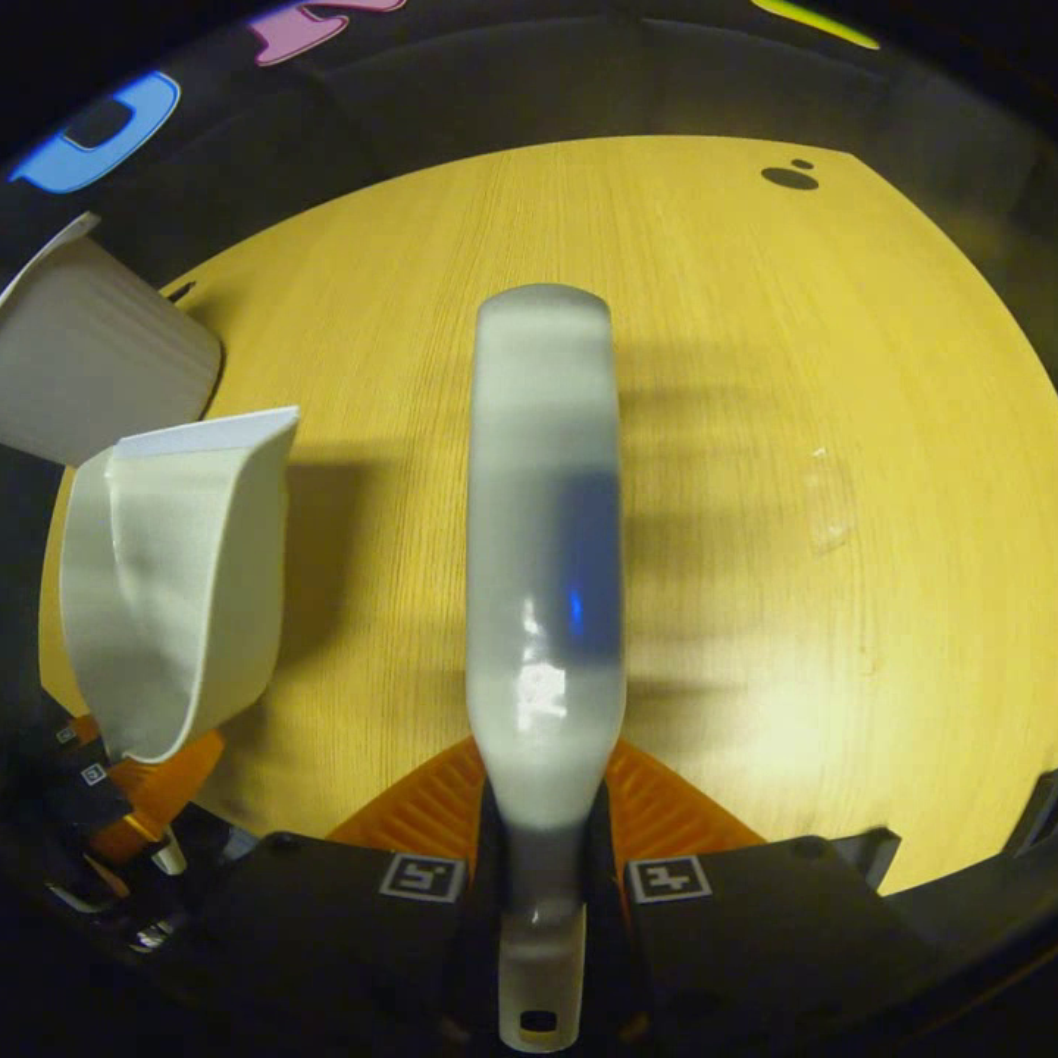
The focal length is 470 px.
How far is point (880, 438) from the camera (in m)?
0.202
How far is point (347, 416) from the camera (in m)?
0.273
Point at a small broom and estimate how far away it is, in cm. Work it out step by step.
Position in the image: (544, 559)
Edges: (466, 669), (623, 669)
Size in the image = 623 - 466 = 157 px
True size ≈ 3.3 cm
Distance from the camera = focal length × true size / size in the image = 470 × 3.3 / 157 = 9.9 cm
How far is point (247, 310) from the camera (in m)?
0.351
